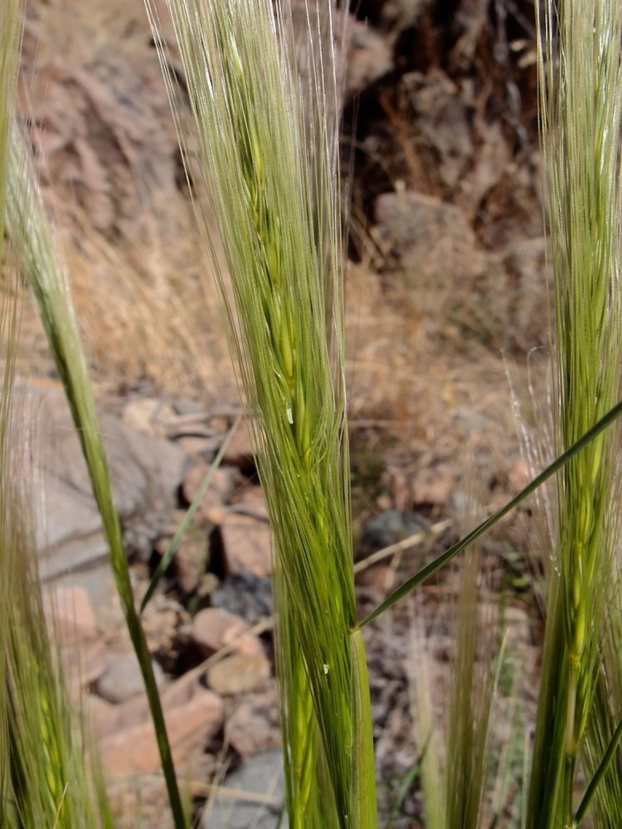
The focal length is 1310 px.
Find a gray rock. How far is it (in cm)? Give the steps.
Location: (73, 486)
Edges: (22, 380), (139, 548)
Apparent size = sqrt((139 - 22)^2 + (548 - 380)^2) = 205 px
True size: about 25.1 cm
Depth = focal length * true size / apparent size = 1310 * 25.1 / 205 = 160.4 cm
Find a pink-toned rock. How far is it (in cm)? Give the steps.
Location: (179, 730)
Edges: (103, 765), (224, 706)
Apparent size = sqrt((224 - 103)^2 + (765 - 706)^2) = 135 px
True size: about 13.4 cm
Depth = focal length * true size / apparent size = 1310 * 13.4 / 135 = 130.0 cm
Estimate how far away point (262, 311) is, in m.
0.69
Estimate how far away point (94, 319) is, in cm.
211.8
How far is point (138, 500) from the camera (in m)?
1.67
